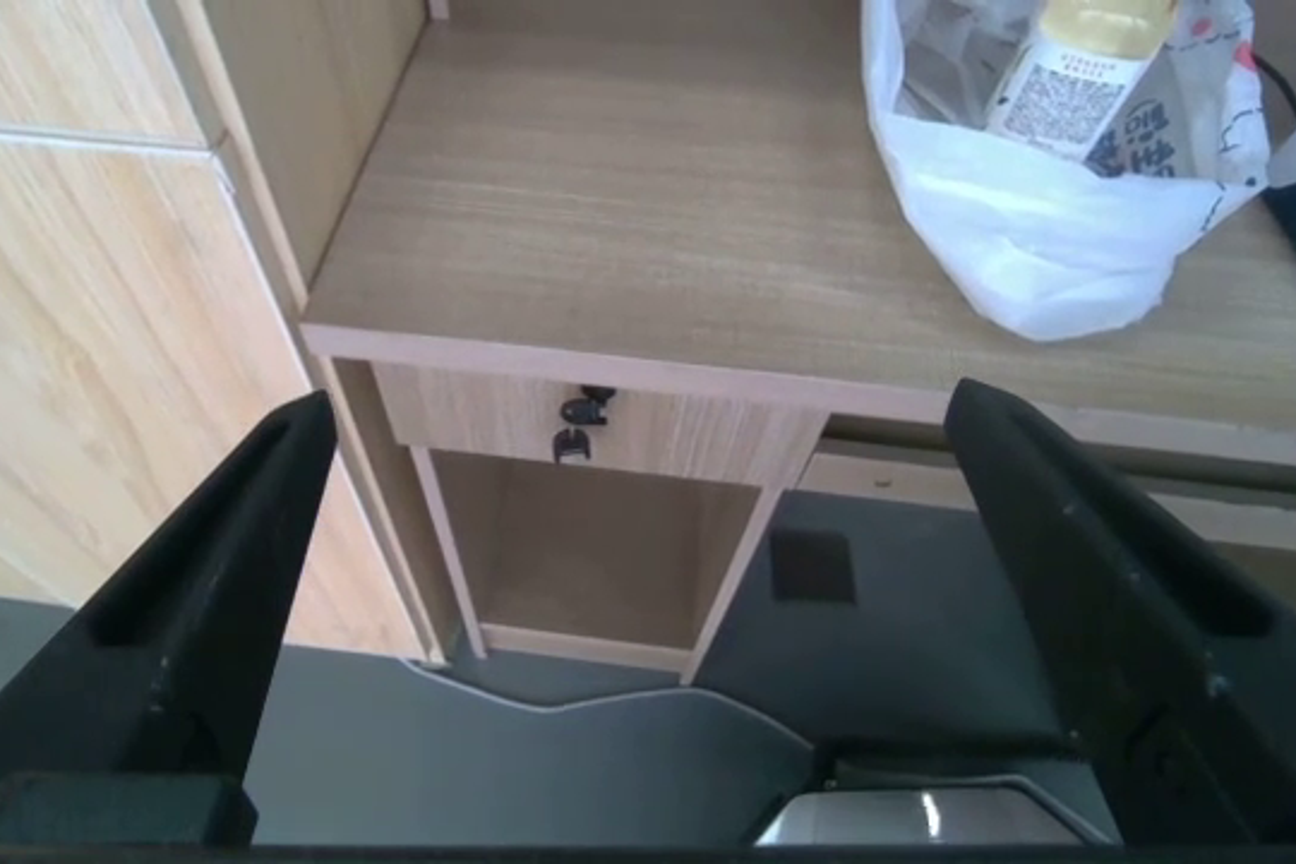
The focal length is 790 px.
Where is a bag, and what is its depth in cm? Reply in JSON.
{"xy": [1057, 236], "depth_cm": 40.5}
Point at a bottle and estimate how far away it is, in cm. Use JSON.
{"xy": [1095, 39], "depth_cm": 38.5}
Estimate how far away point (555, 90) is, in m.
0.551
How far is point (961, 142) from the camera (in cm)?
39.8
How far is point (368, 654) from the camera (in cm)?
103.5
